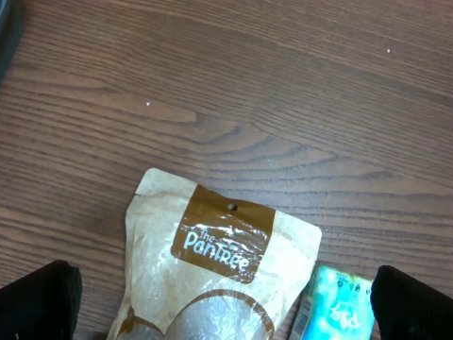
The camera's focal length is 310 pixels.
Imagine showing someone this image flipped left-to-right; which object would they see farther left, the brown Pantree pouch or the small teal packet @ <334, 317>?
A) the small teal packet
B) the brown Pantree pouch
A) the small teal packet
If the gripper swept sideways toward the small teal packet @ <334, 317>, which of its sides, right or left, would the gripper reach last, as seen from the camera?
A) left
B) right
B) right
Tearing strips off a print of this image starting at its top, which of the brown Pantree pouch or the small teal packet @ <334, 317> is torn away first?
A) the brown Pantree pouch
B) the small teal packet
A) the brown Pantree pouch
